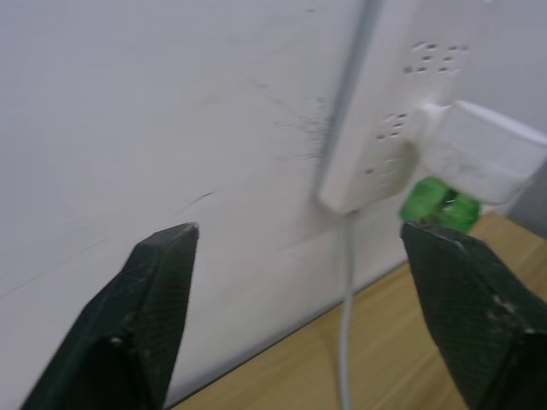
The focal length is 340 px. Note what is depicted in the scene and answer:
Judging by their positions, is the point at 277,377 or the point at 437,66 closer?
the point at 437,66

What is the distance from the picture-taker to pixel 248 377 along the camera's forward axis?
295 millimetres

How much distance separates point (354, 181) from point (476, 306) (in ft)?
0.533

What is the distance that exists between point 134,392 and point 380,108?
0.188m

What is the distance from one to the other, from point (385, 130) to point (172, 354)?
18.2 centimetres

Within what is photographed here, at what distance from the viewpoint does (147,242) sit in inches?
3.21

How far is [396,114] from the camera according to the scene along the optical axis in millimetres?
207

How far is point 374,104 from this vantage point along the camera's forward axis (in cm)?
19.8

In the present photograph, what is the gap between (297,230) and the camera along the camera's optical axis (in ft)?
0.849

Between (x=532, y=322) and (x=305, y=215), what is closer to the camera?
(x=532, y=322)

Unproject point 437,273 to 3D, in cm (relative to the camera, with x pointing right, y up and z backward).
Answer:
(4.0, -1.7, -8.1)

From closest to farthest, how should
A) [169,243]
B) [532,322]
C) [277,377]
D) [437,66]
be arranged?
[532,322] → [169,243] → [437,66] → [277,377]

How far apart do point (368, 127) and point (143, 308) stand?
17.7 centimetres

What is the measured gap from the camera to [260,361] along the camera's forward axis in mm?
307

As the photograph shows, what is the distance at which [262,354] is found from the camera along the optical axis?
12.30 inches

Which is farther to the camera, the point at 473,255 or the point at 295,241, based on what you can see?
the point at 295,241

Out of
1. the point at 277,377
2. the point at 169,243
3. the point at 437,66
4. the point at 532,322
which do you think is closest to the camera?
the point at 532,322

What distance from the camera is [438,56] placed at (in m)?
0.199

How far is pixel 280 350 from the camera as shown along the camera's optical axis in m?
0.319

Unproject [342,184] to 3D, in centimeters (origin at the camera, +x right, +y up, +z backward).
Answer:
(4.7, 1.3, -22.6)

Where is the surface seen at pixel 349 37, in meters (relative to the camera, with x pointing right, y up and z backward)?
(0.043, 0.094, -0.189)

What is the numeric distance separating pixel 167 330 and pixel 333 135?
0.176 m
